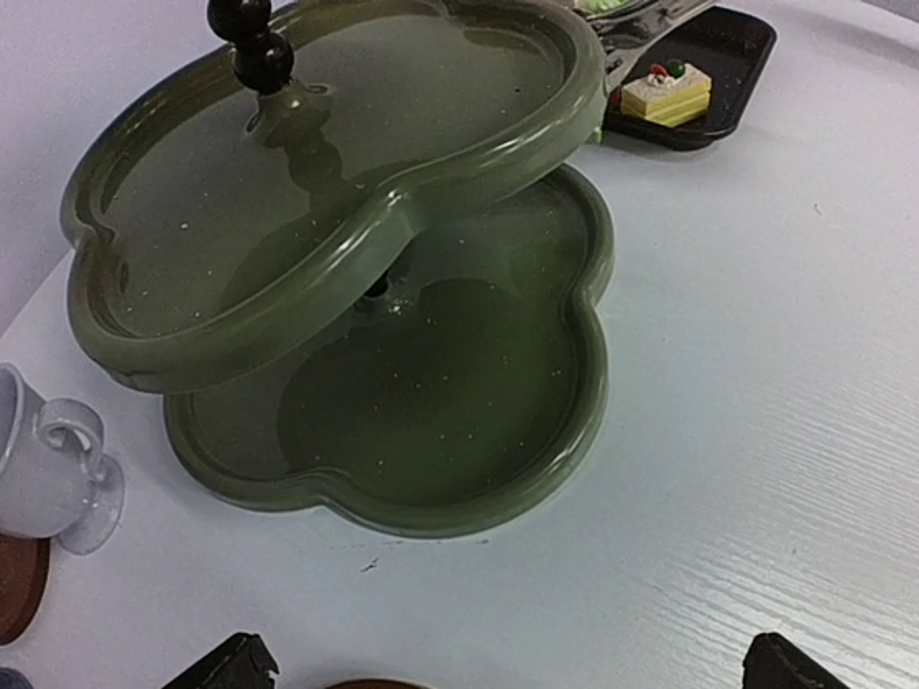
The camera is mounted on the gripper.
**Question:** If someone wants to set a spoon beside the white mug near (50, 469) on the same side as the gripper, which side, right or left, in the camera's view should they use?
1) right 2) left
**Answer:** 1)

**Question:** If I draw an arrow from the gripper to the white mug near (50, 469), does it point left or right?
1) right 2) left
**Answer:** 2)

